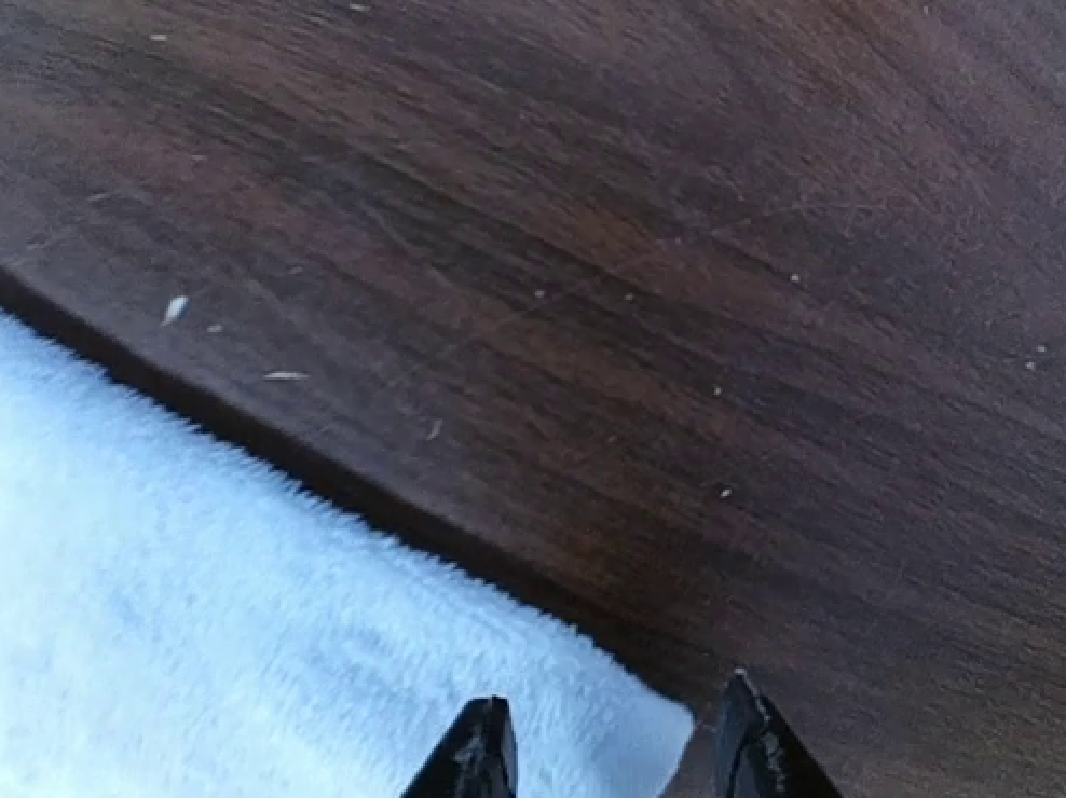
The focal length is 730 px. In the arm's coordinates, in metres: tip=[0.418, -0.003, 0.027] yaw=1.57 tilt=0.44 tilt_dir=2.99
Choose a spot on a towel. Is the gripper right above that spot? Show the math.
Towel: pixel (171, 658)
Where the gripper would land: (610, 681)
Error right in the image ≈ -0.079 m
Error up in the image ≈ -0.001 m
Image right, in the arm's axes = (cos(yaw), sin(yaw)) = (cos(1.57), sin(1.57)) = (0.001, 1.000)
Image up, in the arm's axes = (-sin(yaw), cos(yaw)) = (-1.000, 0.001)
Move = error right × image right + error up × image up = -0.079 × (0.001, 1.000) + (-0.001) × (-1.000, 0.001) = (0.001, -0.079) m
New position = tip + move = (0.418, -0.003) + (0.001, -0.079) = (0.419, -0.082) m
Distance to move = √(0.001² + (-0.079)²) = 0.079 m
Lined up (within 0.02 m)? 0.079 ≥ 0.02, so no
